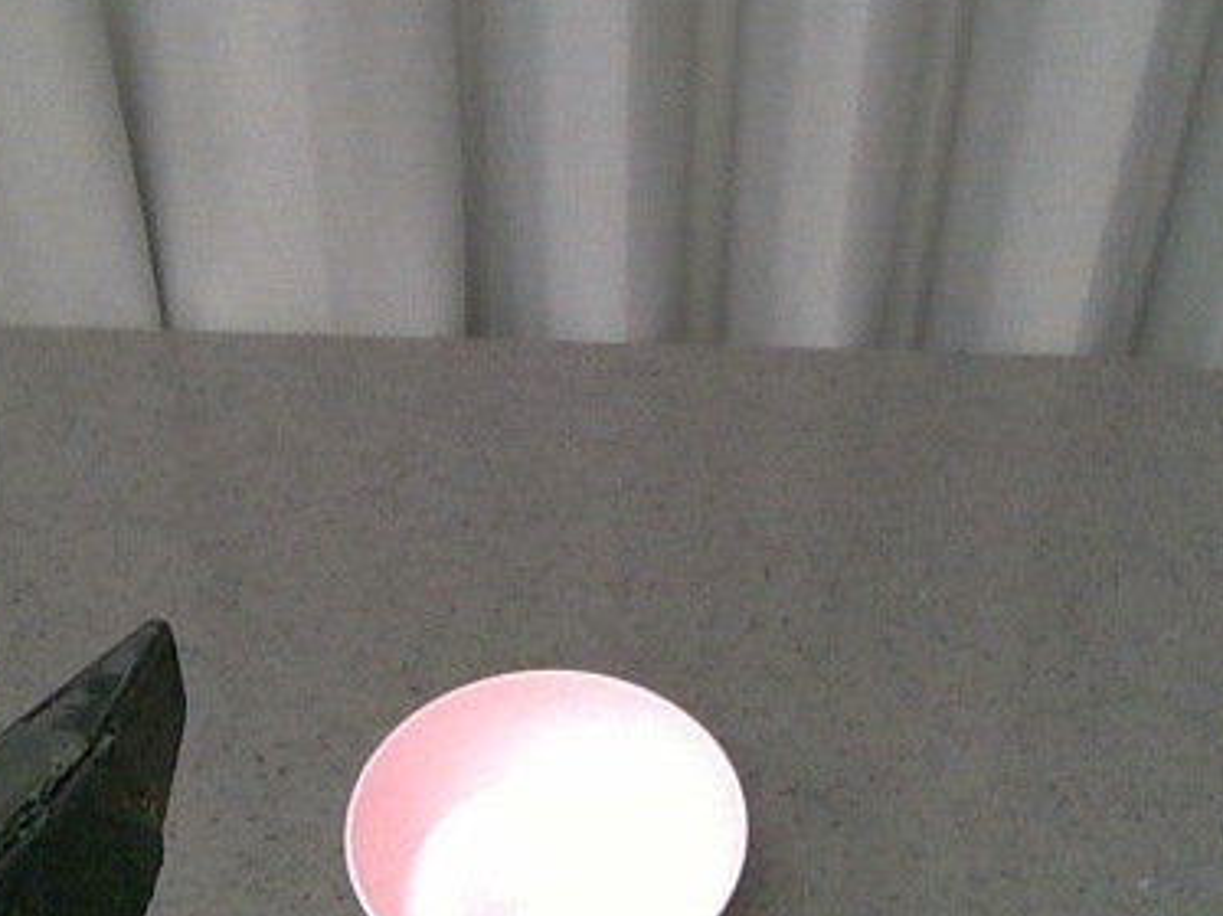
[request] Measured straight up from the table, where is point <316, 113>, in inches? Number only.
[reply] 5.1
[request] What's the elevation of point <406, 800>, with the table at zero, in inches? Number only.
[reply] 0.9
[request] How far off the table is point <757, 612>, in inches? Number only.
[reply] 0.0
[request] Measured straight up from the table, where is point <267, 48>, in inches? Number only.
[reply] 6.4
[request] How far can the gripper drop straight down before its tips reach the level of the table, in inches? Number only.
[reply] 11.7
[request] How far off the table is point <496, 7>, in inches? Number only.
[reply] 7.0
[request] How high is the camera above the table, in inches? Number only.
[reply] 14.5
